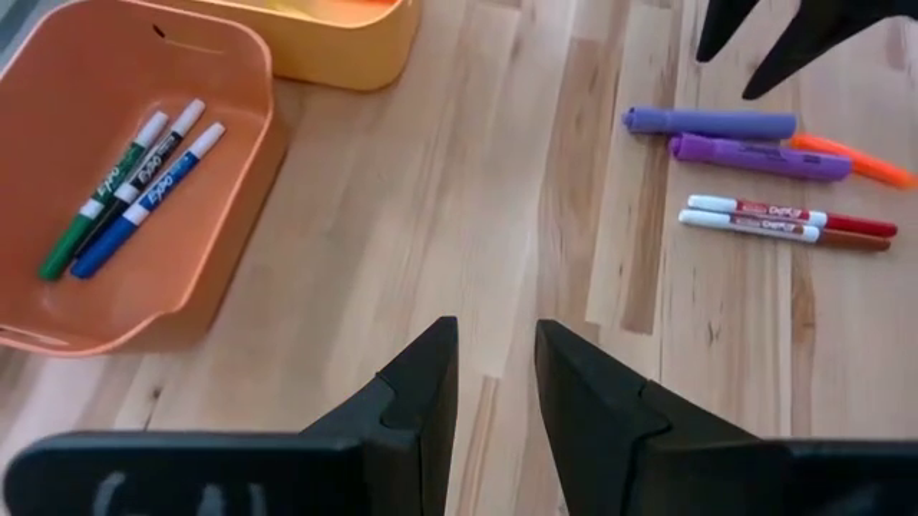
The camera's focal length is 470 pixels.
If the blue marker at <125, 224> and the orange marker at <881, 171> got mixed up and traded places, where would the blue marker at <125, 224> sit relative to the orange marker at <881, 171> afterward, left or right?
A. right B. left
A. right
Of the purple marker at <785, 162> or the blue marker at <125, 224>, which one would someone be wrong to call the one on the right in this photo?
A. the blue marker B. the purple marker
A. the blue marker
Which direction, left or right, do you sweep the orange marker at <881, 171> to get it closer to the gripper, as the camera sees it?
A. left B. right
A. left
Drag the purple marker at <785, 162> horizontally toward the nearest side edge of the frame. Which of its sides is at the back, left or right?
A. left B. right
A. left
